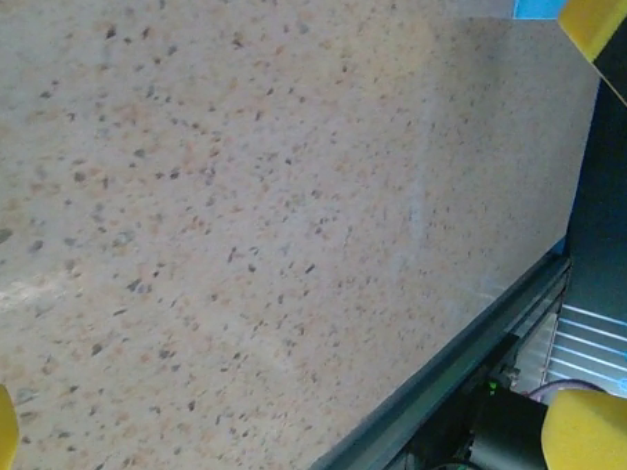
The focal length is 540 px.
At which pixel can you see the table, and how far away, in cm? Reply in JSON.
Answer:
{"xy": [174, 163], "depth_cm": 13.5}

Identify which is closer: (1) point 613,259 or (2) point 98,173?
(2) point 98,173

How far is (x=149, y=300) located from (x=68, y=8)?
0.073 m

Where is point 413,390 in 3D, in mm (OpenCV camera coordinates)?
(62, 98, 347)

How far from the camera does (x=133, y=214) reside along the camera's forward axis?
5.05 inches

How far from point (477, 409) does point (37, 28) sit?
1.280 ft

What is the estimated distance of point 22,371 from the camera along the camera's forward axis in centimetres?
11.4

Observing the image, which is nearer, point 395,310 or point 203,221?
point 203,221

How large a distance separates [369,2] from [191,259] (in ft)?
0.365

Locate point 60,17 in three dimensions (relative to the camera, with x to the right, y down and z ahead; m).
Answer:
(-0.050, -0.043, 0.101)

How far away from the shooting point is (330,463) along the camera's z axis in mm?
263

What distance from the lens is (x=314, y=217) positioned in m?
0.194

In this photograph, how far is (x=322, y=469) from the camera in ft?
0.843

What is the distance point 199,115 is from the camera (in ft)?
0.452

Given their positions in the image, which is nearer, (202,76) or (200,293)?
(202,76)

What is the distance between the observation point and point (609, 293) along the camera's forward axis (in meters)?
0.649

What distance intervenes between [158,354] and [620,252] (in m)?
0.622

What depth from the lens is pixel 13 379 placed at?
0.113 metres
